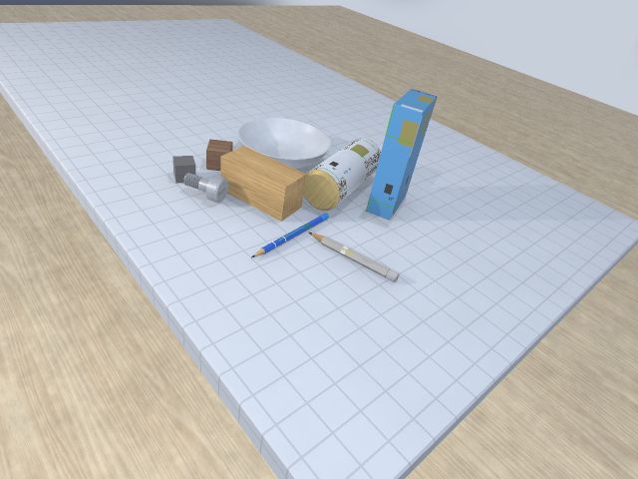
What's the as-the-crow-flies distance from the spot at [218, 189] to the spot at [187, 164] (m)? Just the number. 0.063
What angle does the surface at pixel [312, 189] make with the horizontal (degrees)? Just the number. 90
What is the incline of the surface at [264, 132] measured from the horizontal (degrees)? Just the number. 46
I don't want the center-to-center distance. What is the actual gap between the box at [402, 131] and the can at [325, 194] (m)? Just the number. 0.017
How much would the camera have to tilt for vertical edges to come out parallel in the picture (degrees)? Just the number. 37
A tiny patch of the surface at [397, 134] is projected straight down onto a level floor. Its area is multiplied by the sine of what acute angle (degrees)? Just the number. 0
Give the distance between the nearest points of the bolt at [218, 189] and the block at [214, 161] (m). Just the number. 0.046
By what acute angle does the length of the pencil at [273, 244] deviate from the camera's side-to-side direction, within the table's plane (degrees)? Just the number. 49
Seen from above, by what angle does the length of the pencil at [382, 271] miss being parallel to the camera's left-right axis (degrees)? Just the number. 33
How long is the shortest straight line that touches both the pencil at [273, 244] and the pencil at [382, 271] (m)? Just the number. 0.005
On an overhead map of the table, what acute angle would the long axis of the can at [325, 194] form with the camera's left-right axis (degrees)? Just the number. 60
